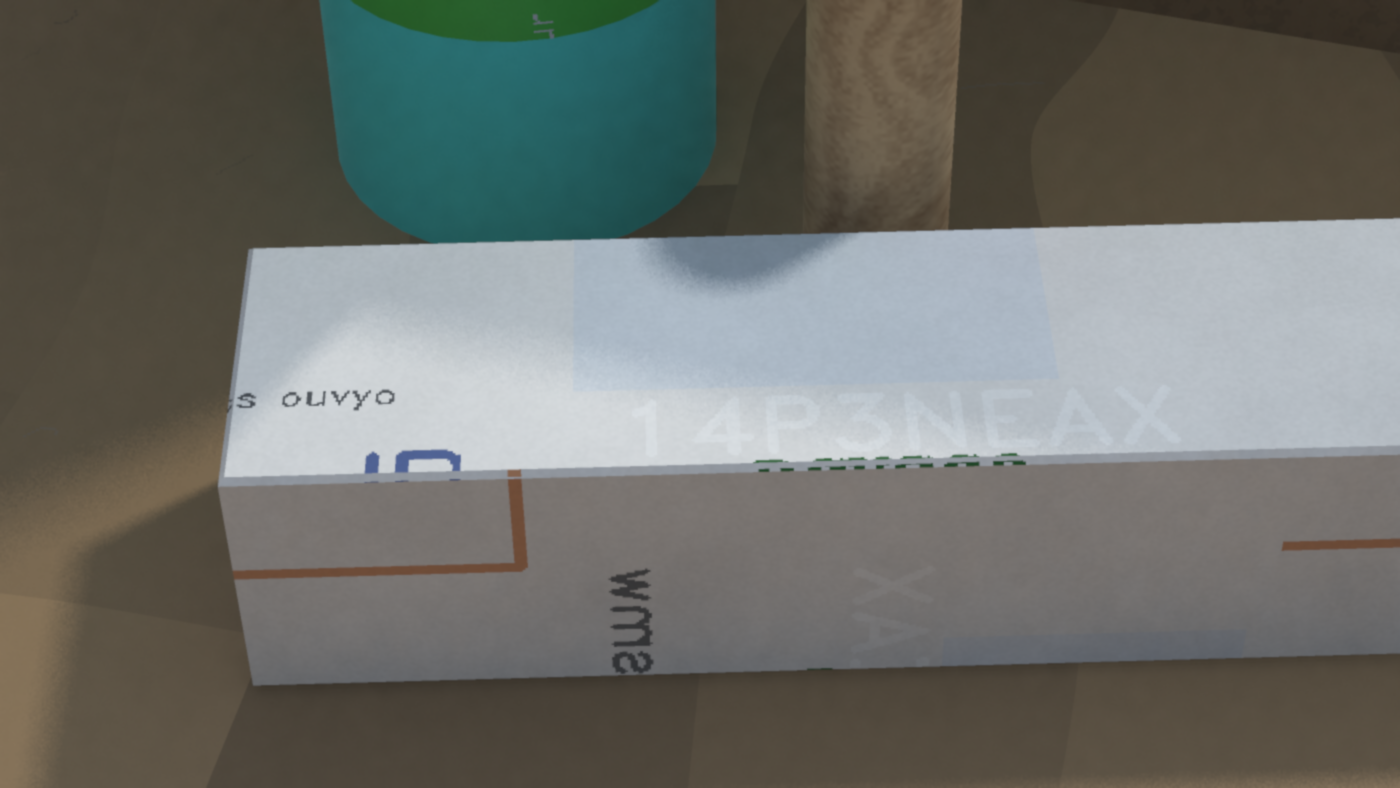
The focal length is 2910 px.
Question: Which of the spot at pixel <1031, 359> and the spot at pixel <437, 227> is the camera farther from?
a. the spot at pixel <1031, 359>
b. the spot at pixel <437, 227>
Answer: b. the spot at pixel <437, 227>

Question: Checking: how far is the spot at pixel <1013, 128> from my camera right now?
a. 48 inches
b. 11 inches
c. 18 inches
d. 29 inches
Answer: c. 18 inches

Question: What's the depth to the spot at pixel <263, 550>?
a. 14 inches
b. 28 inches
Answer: a. 14 inches

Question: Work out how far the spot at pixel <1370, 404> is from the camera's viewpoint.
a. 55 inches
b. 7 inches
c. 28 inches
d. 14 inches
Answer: d. 14 inches

